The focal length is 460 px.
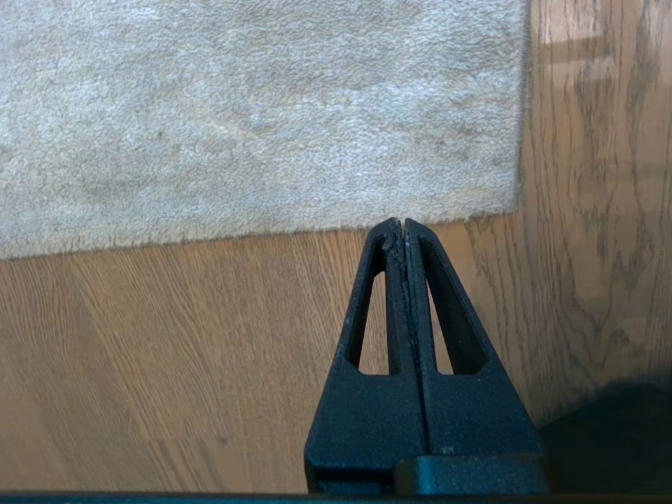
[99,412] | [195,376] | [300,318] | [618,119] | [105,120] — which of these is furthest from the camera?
[99,412]

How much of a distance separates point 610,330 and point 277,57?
45.9 centimetres

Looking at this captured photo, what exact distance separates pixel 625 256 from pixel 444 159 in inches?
8.96

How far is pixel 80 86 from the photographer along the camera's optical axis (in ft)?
1.455

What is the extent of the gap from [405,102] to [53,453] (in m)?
0.688

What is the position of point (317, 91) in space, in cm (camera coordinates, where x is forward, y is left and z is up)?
(41.9, 1.7, 14.7)

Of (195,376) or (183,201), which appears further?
(195,376)

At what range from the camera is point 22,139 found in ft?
1.550

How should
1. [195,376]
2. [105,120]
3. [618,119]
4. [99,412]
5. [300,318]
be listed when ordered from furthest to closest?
[99,412] → [195,376] → [300,318] → [105,120] → [618,119]

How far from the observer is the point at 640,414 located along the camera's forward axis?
0.465 metres

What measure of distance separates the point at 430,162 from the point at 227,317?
11.61 inches

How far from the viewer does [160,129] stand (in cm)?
45.1

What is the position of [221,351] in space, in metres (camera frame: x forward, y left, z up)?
(0.561, 0.140, -0.123)

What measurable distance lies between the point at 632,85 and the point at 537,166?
0.105 m

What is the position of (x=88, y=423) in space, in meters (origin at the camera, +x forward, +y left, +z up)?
(0.640, 0.343, -0.239)

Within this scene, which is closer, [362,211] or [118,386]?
[362,211]

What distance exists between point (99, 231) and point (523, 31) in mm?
466

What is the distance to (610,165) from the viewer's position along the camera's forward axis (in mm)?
426

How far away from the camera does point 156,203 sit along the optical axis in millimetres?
482

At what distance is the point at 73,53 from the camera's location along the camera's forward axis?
17.01 inches

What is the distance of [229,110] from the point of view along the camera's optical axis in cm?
43.6

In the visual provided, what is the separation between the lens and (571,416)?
53.5 cm

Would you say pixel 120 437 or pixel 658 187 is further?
pixel 120 437
